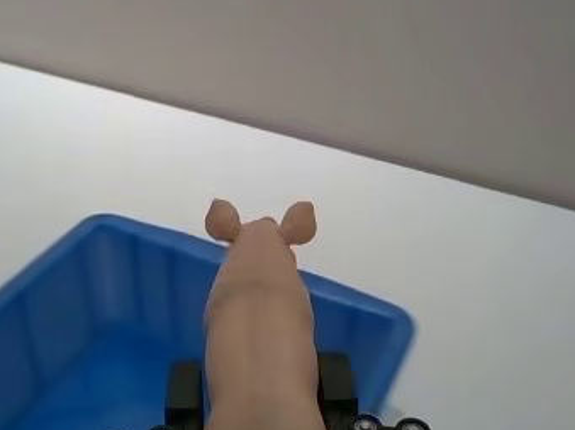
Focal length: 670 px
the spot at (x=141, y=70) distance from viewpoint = 62.4cm
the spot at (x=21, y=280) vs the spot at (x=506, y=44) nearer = the spot at (x=21, y=280)
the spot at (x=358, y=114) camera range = 55.8cm
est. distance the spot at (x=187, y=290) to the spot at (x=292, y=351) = 19.3cm
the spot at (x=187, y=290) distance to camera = 34.6cm
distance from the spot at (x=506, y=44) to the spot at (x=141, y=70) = 32.6cm
